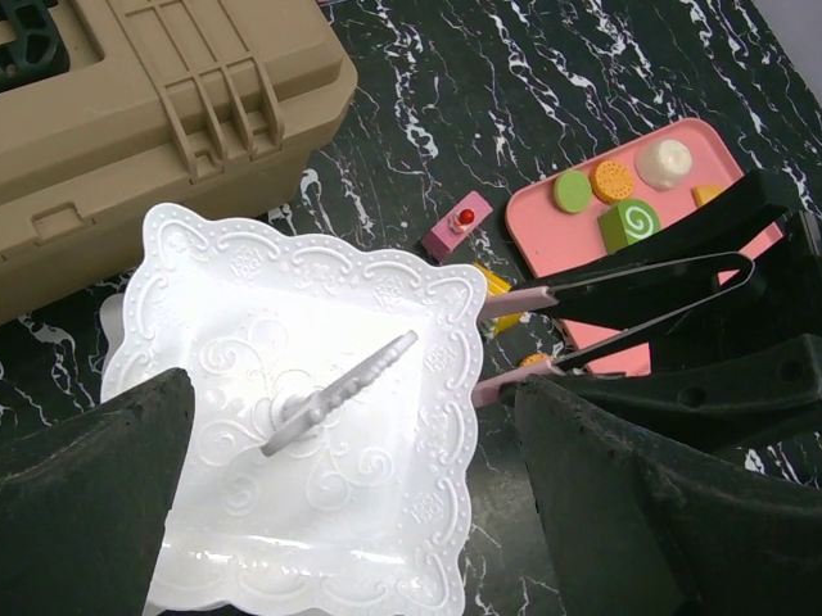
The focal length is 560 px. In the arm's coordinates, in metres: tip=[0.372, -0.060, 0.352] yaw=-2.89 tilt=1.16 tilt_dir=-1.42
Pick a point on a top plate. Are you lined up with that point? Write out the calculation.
Top plate: at (324, 526)
Going straight down, the gripper lands at: (313, 407)
Offset right in the image ≈ 0.006 m
Offset up in the image ≈ -0.045 m
Image right, in the arm's axes = (cos(yaw), sin(yaw)) = (cos(-2.89), sin(-2.89)) = (-0.969, -0.249)
Image up, in the arm's axes = (-sin(yaw), cos(yaw)) = (0.249, -0.969)
Move = offset right × image right + offset up × image up = 0.006 × (-0.969, -0.249) + (-0.045) × (0.249, -0.969) = (-0.017, 0.042) m
Goal = tip + move = (0.372, -0.060) + (-0.017, 0.042) = (0.355, -0.018) m
Length of the move = √((-0.017)² + 0.042²) = 0.045 m
Lined up (within 0.02 m)? 0.045 ≥ 0.02, so no
